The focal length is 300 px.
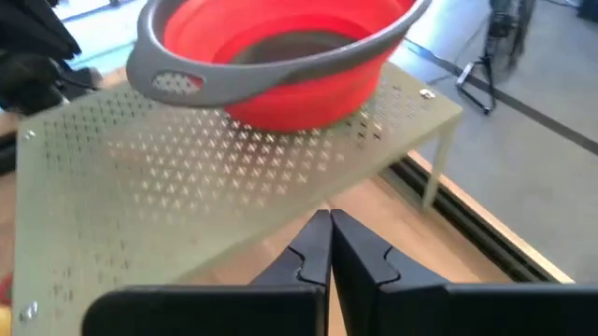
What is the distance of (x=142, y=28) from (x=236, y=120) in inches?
3.54

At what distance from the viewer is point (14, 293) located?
0.17m

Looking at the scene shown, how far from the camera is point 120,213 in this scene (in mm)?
204

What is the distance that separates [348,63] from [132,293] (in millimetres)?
148

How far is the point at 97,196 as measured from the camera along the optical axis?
0.21 meters

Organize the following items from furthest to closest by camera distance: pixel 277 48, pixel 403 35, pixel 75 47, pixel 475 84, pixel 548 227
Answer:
pixel 475 84, pixel 548 227, pixel 277 48, pixel 75 47, pixel 403 35

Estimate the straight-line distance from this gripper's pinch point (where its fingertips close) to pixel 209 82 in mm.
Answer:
92

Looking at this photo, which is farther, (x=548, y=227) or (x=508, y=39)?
(x=508, y=39)

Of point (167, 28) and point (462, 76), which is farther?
point (462, 76)

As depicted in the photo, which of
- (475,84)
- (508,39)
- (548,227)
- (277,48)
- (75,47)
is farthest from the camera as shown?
(475,84)

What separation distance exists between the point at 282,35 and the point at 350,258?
0.875ft

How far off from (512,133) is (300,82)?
66.03 inches

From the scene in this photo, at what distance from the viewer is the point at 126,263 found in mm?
180

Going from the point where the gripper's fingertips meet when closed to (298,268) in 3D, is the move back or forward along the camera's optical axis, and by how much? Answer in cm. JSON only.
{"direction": "back", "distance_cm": 4.6}

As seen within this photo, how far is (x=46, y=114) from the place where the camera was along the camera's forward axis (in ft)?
0.91

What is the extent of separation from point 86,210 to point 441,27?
2.43 m

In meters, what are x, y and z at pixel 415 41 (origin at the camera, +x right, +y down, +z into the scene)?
(0.749, -0.860, 2.047)

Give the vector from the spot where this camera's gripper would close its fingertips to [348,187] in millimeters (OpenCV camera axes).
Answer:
(19, -6, 96)

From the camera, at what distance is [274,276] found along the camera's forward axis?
0.197 ft

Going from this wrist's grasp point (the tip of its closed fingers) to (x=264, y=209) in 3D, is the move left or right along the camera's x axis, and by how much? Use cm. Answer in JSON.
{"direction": "left", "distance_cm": 3.6}

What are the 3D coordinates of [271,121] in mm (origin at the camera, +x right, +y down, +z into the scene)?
(-23, -32, 211)

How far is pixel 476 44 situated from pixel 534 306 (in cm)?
233.5

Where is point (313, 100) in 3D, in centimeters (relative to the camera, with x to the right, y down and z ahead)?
(0.5, -4.2, 18.9)

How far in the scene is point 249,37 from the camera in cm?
28.6

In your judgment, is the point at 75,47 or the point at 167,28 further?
the point at 167,28

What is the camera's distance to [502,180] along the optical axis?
132.2 cm

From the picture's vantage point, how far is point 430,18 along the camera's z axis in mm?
2210
